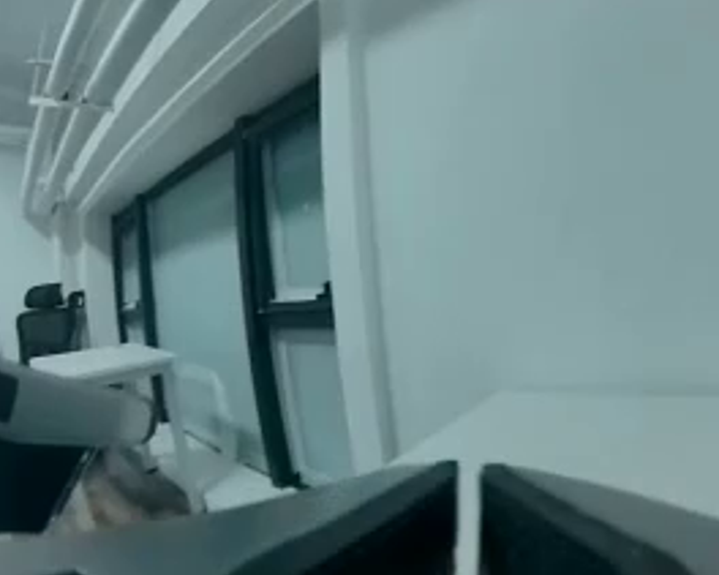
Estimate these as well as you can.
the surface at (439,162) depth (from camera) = 2.7 ft
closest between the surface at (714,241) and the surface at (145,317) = the surface at (714,241)
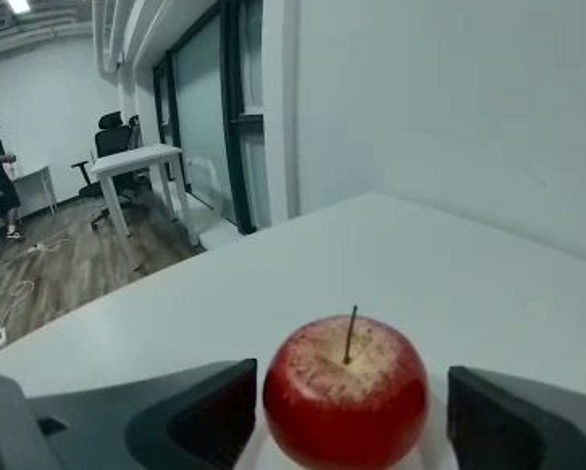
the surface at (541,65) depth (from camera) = 0.7 ft
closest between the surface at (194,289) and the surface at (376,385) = the surface at (376,385)
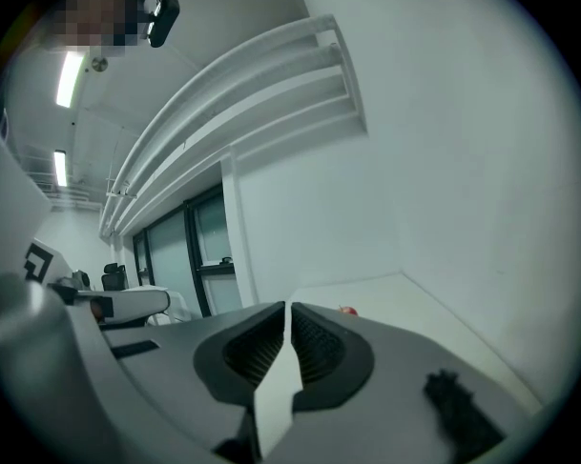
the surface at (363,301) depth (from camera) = 1.7 ft
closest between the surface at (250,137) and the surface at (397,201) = the surface at (397,201)
